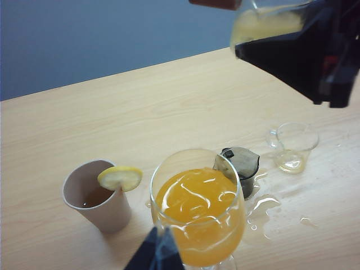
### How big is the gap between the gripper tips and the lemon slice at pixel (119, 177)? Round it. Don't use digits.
nine inches

